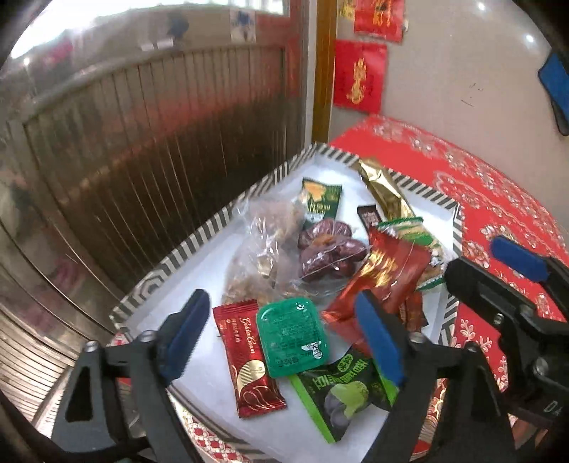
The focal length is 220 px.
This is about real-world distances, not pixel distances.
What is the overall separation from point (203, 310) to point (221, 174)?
43.7cm

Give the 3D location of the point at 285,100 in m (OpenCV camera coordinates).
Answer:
(0.010, -0.388, 0.546)

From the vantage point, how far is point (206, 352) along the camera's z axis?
5.71 inches

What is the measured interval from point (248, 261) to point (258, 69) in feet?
1.57

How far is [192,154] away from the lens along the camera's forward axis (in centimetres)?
38.8

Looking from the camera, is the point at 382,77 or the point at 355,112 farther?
the point at 355,112

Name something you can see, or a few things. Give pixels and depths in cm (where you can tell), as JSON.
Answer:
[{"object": "striped-rim tray", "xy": [199, 233], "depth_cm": 18.1}, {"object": "red floral tablecloth", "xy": [473, 185]}]

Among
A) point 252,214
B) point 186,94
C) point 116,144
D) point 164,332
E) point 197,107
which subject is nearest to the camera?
point 164,332

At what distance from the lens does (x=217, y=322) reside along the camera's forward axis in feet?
0.48

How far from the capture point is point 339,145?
1.263 feet

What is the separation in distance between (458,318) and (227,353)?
215 mm

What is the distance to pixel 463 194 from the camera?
29.8 cm

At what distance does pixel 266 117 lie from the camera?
1.715ft

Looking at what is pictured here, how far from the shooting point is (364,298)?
10.1 centimetres

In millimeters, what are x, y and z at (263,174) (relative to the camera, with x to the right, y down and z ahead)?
(-54, -178, 628)

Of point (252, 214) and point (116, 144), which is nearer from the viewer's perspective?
point (252, 214)

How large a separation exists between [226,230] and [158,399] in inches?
7.04

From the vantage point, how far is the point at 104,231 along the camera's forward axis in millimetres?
280
